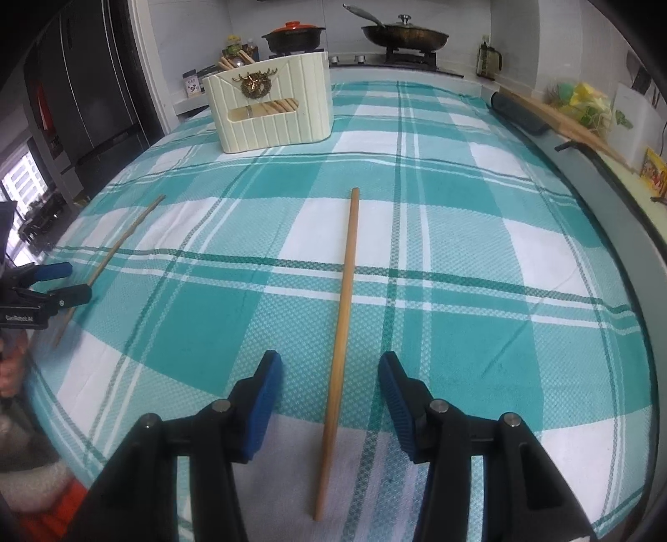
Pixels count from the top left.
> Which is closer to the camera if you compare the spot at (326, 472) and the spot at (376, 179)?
The spot at (326, 472).
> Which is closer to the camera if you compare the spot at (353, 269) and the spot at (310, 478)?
The spot at (310, 478).
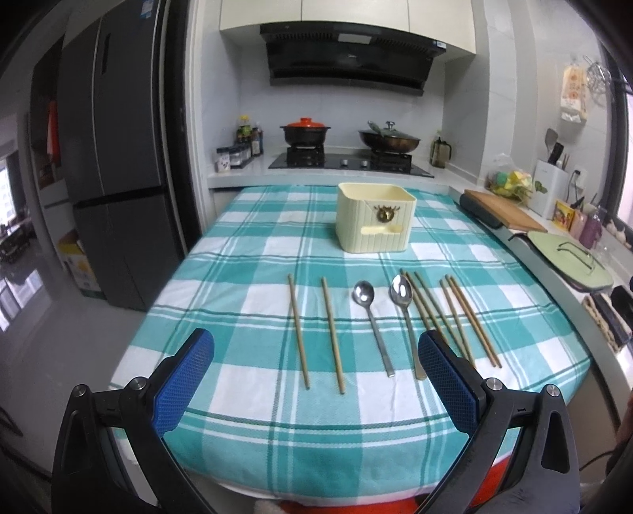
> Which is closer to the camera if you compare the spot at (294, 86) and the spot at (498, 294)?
The spot at (498, 294).
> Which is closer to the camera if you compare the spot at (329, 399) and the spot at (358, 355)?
The spot at (329, 399).
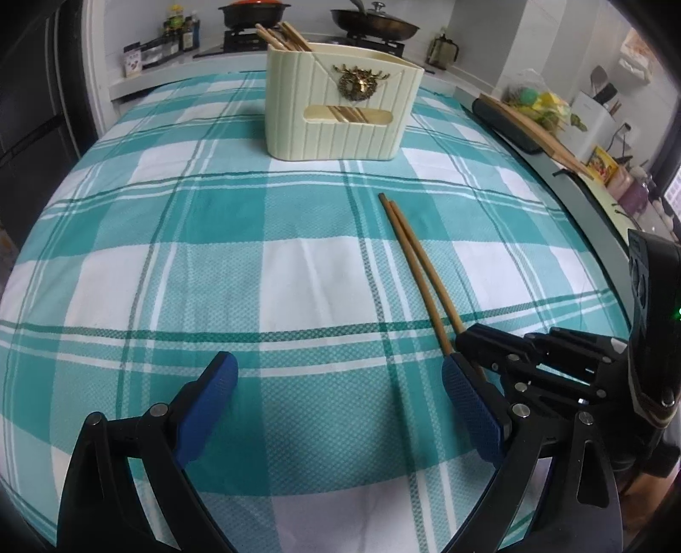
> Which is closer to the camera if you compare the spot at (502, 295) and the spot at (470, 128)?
The spot at (502, 295).
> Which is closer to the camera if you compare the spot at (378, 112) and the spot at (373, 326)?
The spot at (373, 326).
